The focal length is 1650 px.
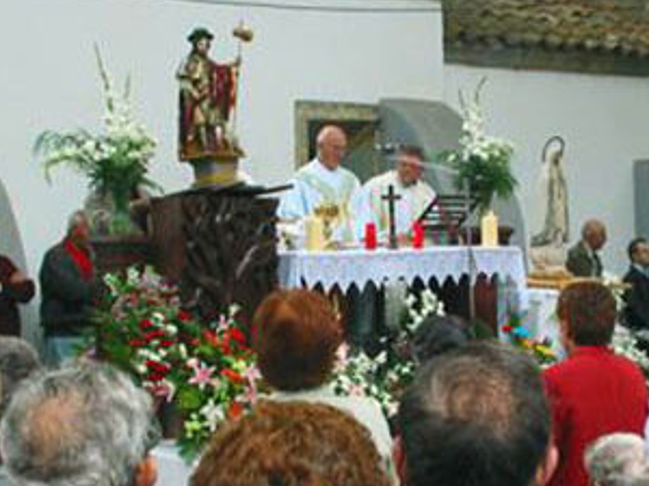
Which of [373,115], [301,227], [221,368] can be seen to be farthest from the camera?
[373,115]

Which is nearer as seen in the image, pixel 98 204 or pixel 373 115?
pixel 98 204

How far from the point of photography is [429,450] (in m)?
2.98

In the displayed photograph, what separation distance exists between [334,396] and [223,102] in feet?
17.3

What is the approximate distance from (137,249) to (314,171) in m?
2.18

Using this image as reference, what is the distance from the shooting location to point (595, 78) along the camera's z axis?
1953cm

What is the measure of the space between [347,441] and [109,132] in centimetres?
837

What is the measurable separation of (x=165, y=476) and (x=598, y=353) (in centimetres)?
247

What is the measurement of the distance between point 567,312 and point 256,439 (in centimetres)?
383

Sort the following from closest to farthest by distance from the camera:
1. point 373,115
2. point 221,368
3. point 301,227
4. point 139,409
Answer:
point 139,409 → point 221,368 → point 301,227 → point 373,115

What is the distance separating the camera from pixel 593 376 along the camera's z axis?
5.90 meters

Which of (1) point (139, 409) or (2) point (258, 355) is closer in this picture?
(1) point (139, 409)

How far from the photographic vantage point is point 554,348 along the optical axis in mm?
11329

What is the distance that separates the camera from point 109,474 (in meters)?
3.04

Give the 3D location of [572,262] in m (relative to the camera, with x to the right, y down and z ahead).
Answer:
(2.26, 0.18, 14.96)

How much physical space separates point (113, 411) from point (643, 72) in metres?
17.6

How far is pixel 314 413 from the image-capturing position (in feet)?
8.31

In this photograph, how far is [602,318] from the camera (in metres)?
6.12

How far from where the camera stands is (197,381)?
7.74m

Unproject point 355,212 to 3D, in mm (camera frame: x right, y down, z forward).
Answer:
(209, -200, 10926)

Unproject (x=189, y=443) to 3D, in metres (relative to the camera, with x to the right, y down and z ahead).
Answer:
(-0.61, 0.91, 7.50)

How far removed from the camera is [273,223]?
363 inches

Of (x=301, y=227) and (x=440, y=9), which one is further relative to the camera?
(x=440, y=9)
